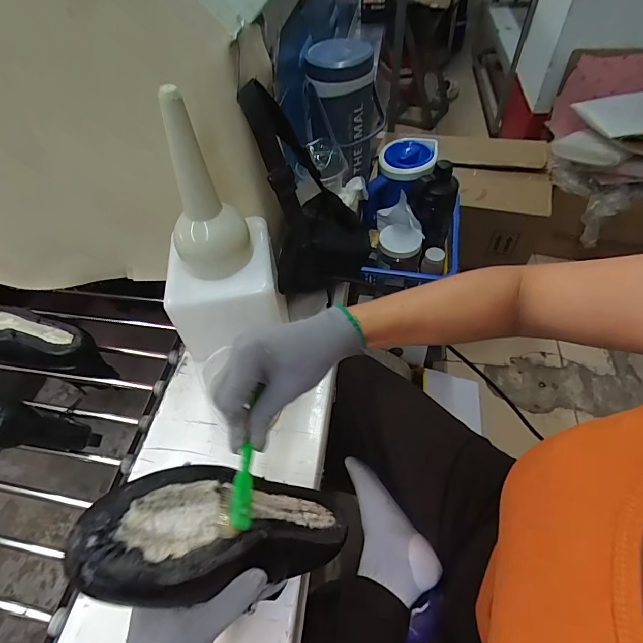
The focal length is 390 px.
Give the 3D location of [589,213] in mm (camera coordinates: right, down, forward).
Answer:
(977, -394, 1443)

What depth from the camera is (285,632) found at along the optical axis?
0.384 m

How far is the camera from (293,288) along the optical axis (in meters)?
0.614

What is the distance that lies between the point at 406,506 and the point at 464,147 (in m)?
1.008

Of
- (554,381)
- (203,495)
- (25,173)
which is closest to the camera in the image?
(203,495)

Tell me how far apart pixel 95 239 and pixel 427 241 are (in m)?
0.647

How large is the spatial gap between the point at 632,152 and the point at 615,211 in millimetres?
199

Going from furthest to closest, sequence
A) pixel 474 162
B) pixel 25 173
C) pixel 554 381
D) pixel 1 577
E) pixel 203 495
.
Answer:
1. pixel 554 381
2. pixel 474 162
3. pixel 1 577
4. pixel 25 173
5. pixel 203 495

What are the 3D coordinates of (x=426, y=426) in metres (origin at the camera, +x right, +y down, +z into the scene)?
(0.169, 0.170, 0.632)

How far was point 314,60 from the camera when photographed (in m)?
0.677

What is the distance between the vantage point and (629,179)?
1.445m

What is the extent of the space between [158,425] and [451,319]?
0.404 m

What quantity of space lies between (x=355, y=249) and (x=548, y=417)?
1.114 metres

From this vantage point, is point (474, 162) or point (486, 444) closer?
point (486, 444)

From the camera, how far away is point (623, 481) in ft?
0.718

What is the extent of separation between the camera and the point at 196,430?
520 mm

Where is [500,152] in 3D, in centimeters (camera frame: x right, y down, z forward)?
(54.1, -51.0, 119.5)

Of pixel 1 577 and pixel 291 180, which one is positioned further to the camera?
pixel 1 577

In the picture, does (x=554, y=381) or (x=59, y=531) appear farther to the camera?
(x=554, y=381)

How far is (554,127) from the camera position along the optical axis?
172.4 centimetres

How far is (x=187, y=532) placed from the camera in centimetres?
25.3

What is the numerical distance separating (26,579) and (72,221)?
1.816ft

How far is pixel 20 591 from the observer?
57.8cm
